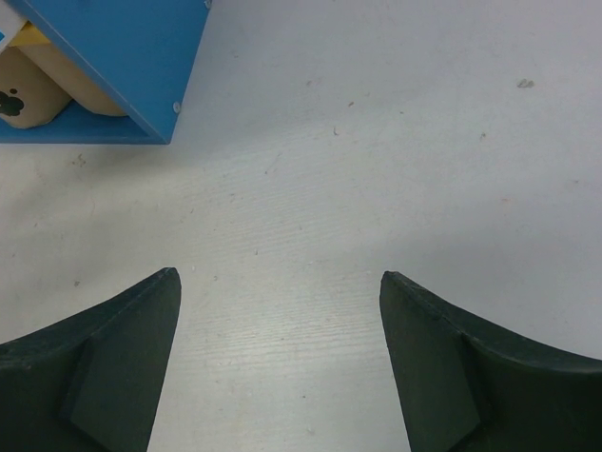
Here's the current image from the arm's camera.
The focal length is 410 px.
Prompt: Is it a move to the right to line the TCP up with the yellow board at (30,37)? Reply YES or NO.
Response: NO

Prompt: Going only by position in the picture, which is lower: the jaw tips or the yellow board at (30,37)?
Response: The jaw tips

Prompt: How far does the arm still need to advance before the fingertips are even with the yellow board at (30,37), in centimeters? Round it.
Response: About 18 cm

